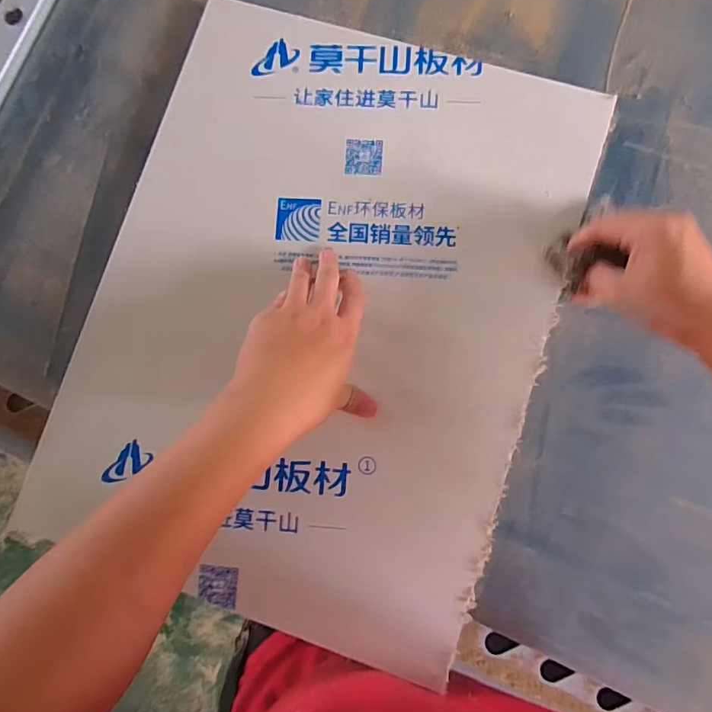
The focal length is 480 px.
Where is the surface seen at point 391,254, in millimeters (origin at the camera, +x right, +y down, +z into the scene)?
(33, -93, 427)

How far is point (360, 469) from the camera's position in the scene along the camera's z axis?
42.0 cm

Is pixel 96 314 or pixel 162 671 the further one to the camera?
pixel 162 671

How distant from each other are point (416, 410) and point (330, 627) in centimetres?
19.4

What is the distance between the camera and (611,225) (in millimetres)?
349

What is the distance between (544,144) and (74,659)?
0.499 metres

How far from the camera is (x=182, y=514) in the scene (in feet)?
0.929

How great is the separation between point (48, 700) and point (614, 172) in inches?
21.87

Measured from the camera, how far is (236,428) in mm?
298

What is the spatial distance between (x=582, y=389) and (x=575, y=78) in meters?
0.298

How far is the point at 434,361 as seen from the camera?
0.423 metres

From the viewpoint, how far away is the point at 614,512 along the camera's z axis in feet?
1.353

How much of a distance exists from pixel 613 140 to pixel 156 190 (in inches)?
17.13

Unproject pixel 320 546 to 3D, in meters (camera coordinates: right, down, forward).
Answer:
(-0.029, 0.162, 0.421)

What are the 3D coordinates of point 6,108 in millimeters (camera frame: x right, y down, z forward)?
(-357, -256, 484)

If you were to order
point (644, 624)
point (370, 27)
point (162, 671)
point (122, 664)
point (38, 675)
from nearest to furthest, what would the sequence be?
point (38, 675)
point (122, 664)
point (644, 624)
point (370, 27)
point (162, 671)

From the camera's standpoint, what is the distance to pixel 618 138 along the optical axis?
43.3cm

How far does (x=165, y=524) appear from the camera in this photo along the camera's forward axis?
0.280 metres

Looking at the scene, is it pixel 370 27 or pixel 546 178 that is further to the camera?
pixel 370 27

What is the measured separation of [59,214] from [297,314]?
29.7cm

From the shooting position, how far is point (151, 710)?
4.588 ft

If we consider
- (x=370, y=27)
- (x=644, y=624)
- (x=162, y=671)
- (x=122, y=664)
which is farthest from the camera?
(x=162, y=671)
